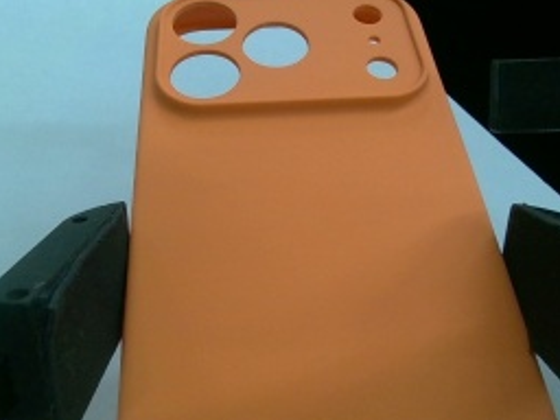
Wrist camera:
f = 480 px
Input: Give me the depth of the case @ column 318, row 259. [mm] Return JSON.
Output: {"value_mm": 84}
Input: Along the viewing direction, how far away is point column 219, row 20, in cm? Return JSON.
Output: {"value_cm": 12.5}
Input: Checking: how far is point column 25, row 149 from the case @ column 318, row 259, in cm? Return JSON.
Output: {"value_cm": 16.8}
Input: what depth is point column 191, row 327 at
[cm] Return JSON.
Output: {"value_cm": 7.8}
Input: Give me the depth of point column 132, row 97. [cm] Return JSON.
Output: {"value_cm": 25.9}
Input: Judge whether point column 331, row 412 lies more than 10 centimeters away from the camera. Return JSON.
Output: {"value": false}
